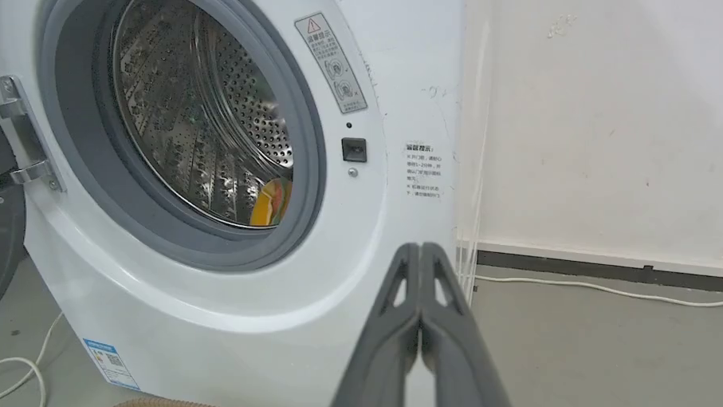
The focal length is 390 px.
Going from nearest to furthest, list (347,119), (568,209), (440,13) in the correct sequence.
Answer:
1. (440,13)
2. (347,119)
3. (568,209)

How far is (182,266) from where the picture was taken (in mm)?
526

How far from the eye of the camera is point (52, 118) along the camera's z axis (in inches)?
19.04

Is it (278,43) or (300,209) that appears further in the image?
(300,209)

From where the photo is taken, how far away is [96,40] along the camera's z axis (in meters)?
0.489

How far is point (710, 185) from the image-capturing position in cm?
69.0

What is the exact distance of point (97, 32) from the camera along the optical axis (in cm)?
48.2

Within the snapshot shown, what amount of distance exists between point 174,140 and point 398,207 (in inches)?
16.41

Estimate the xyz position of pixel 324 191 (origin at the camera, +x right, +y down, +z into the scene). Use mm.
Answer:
(-37, -12, 402)

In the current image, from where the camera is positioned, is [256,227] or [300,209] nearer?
[300,209]

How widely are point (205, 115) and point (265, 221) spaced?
0.193 meters

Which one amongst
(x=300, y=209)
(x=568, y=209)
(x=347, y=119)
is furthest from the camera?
(x=568, y=209)

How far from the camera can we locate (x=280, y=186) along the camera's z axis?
0.668 metres

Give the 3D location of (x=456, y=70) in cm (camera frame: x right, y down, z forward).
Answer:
(6.9, -9.7, 28.5)

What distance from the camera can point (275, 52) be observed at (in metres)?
0.350

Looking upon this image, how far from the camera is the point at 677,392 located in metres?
0.581

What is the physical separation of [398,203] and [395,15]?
0.485 ft

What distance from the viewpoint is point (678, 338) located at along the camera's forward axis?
2.210ft

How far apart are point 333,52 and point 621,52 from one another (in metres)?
0.606

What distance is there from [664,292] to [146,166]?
102.1cm

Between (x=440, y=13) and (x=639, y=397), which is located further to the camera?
(x=639, y=397)

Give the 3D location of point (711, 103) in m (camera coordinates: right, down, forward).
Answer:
(0.634, -0.186, 0.637)

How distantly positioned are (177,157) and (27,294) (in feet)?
2.562
